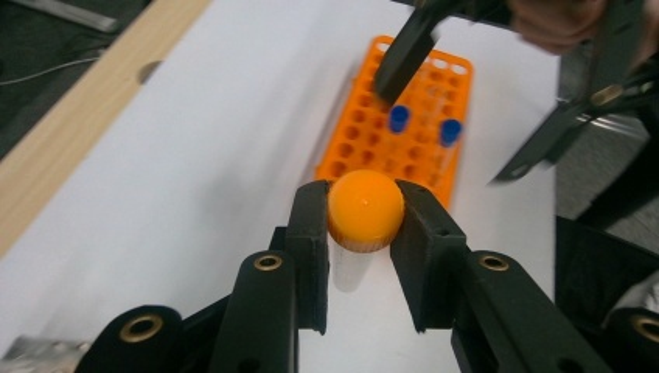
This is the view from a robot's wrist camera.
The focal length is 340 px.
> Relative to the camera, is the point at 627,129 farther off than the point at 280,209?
Yes.
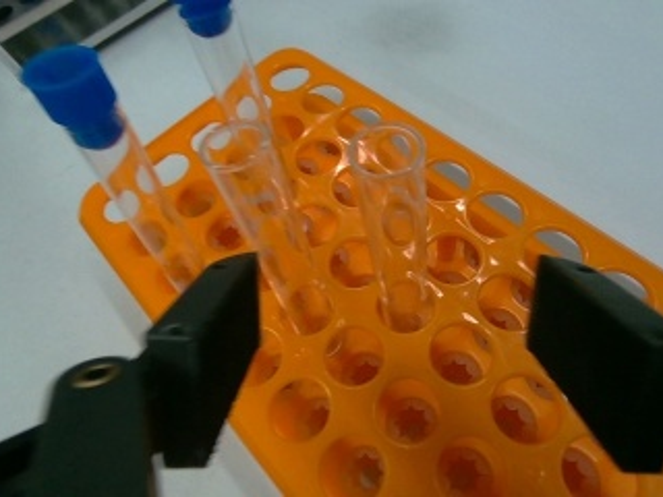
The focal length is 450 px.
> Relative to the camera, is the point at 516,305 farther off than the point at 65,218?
No.
